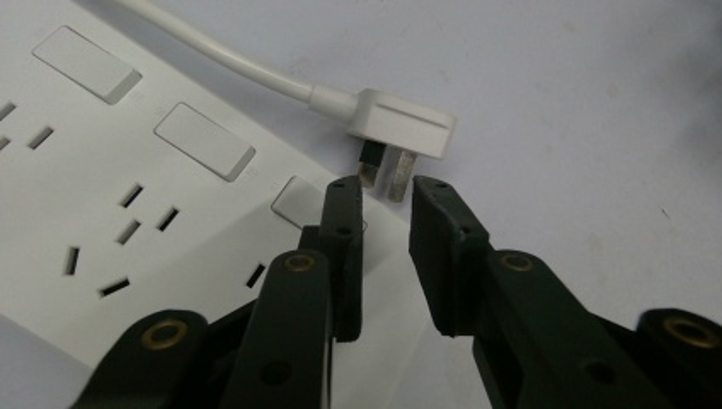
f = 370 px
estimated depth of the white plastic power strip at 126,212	11 cm.
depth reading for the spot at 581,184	18 cm.
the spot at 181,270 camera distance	11 cm.
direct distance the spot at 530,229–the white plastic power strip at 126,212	16 cm.
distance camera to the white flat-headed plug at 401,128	13 cm.
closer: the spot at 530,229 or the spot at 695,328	The spot at 695,328.
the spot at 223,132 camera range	12 cm.
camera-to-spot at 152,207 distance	11 cm.
